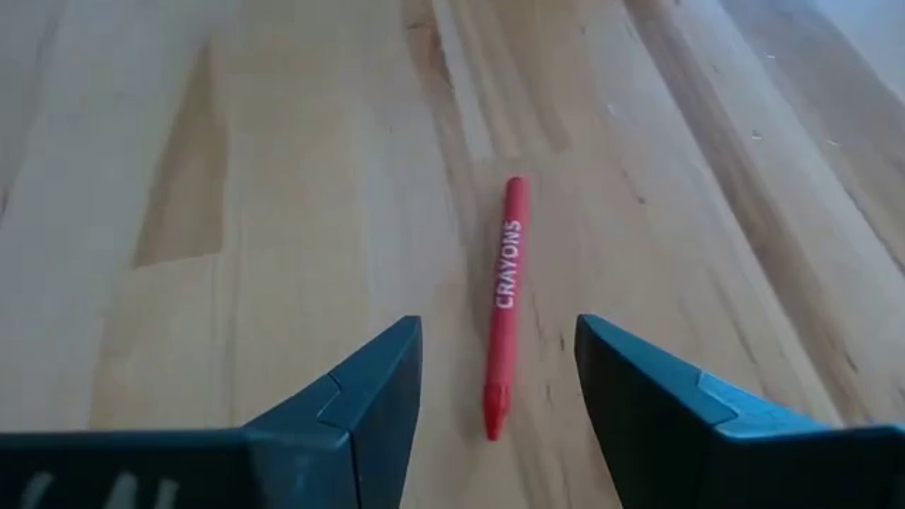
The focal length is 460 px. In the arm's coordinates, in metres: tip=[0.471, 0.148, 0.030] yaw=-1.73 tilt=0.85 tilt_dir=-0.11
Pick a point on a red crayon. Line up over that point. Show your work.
Red crayon: at (501, 300)
Going straight down, the gripper lands at: (502, 363)
Gap right in the picture: about 0.001 m
Gap up in the picture: about 0.020 m
Picture right, in the arm's axes = (cos(yaw), sin(yaw)) = (cos(-1.73), sin(-1.73)) = (-0.159, -0.987)
Picture up, in the arm's axes = (-sin(yaw), cos(yaw)) = (0.987, -0.159)
Move = gap right * picture right + gap up * picture up = 0.001 * (-0.159, -0.987) + 0.020 * (0.987, -0.159) = (0.020, -0.004) m
New position = tip + move = (0.471, 0.148) + (0.020, -0.004) = (0.491, 0.144) m
Distance to move = sqrt(0.020^2 + (-0.004)^2) = 0.02040 m
Already lined up (within 0.02 m)? 0.02040 >= 0.02, so no
